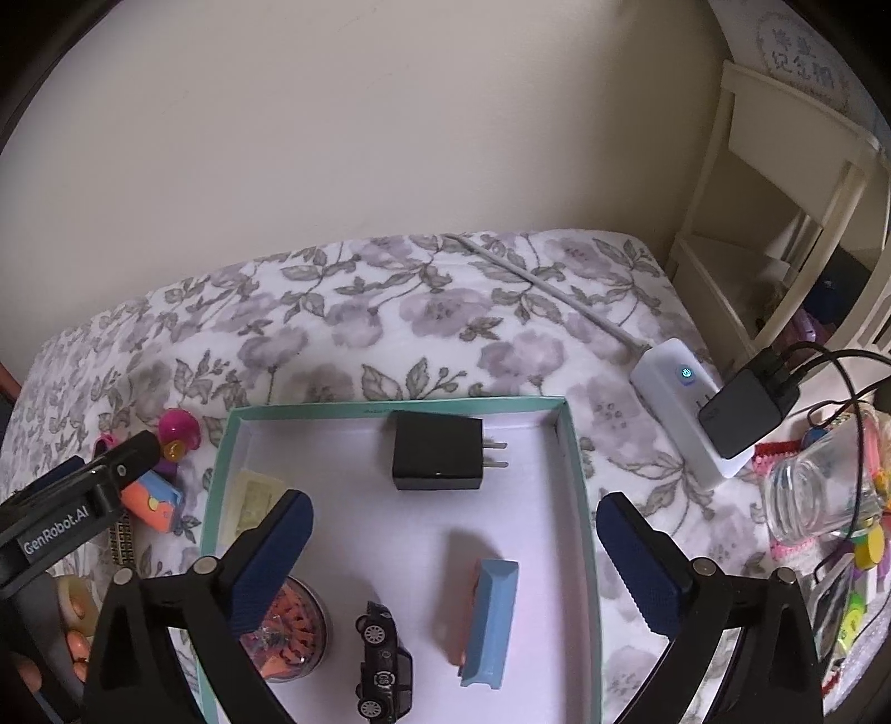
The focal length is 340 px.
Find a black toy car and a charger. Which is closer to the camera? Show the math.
Black toy car: pixel (394, 680), depth ~ 12.3 cm
Charger: pixel (437, 451), depth ~ 19.2 cm
Compare the depths: 12.3 < 19.2
Closer: black toy car
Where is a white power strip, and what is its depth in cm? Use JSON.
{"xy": [669, 378], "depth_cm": 21.4}
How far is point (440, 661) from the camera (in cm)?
15.0
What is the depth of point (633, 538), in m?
0.08
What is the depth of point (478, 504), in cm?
20.1
